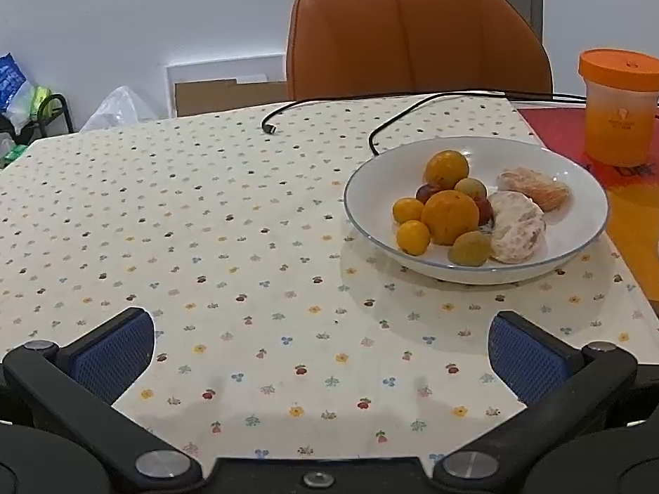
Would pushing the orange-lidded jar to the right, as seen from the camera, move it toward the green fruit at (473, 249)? No
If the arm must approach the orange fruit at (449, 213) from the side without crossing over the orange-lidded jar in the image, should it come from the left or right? Left
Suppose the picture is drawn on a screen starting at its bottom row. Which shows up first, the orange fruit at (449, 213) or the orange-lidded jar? The orange fruit
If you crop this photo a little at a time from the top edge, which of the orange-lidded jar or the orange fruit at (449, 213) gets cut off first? The orange-lidded jar
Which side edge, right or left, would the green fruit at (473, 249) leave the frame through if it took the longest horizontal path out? Left
